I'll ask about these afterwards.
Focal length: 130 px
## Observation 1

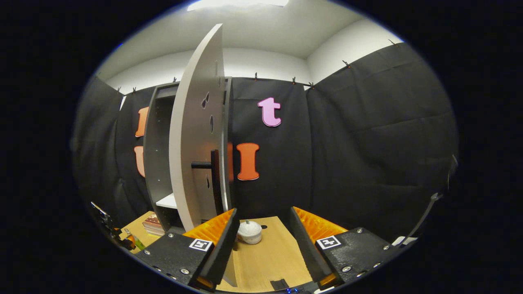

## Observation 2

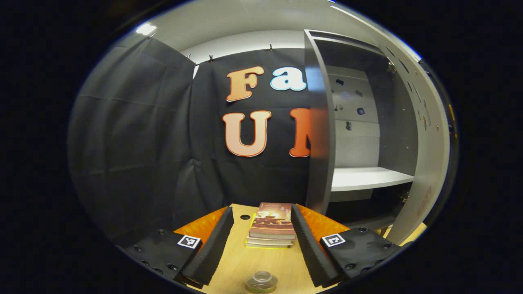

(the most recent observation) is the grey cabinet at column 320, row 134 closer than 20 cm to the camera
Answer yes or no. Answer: No.
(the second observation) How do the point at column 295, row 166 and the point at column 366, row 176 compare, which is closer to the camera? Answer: The point at column 366, row 176.
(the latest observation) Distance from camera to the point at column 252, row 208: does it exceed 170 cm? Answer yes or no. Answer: No.
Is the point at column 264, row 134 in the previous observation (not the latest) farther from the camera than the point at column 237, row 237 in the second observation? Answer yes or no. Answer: Yes.
